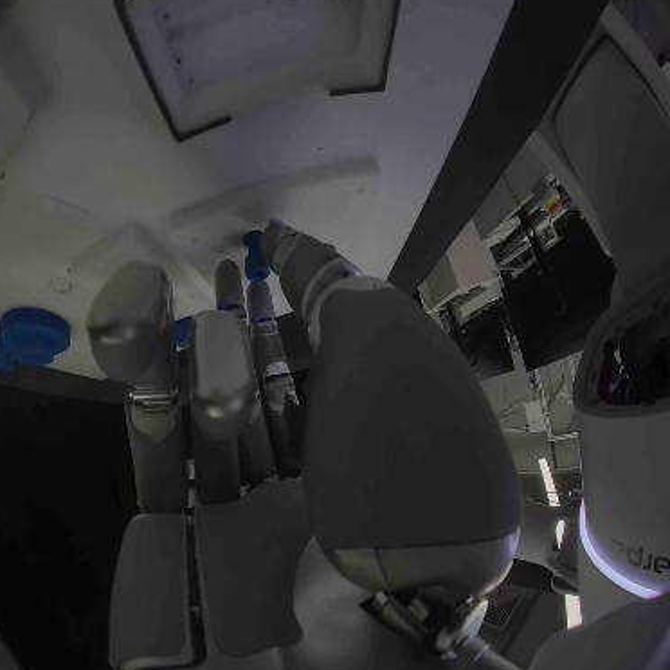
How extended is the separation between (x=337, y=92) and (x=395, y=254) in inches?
6.63

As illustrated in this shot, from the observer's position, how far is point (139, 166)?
67 mm

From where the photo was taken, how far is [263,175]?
0.325ft

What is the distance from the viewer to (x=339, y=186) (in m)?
0.114

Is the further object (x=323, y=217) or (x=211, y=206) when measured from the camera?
(x=323, y=217)

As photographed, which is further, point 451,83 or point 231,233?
point 231,233

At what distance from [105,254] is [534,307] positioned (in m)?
1.239

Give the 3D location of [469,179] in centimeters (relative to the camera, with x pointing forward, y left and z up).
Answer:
(15.1, -10.1, 9.2)

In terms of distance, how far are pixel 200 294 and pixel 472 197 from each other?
22.5cm

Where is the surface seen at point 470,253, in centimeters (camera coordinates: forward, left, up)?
(134.8, -85.0, 40.5)

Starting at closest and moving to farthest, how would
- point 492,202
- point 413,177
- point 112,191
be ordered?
point 112,191 → point 413,177 → point 492,202

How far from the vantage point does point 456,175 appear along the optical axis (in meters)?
0.144

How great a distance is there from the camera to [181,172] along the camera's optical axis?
0.259 feet

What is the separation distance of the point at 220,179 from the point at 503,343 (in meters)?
1.606

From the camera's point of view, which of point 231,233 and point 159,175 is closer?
point 159,175

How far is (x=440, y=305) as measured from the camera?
1.414 m

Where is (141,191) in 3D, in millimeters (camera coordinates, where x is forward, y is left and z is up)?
(76, 82, 50)

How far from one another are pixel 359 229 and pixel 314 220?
0.122 feet

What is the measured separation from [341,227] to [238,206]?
67 mm

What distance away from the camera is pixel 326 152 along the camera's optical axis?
0.326 ft

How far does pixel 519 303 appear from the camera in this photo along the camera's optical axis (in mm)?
913

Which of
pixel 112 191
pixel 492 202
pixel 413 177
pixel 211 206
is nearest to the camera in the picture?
pixel 112 191

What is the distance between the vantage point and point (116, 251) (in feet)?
0.295
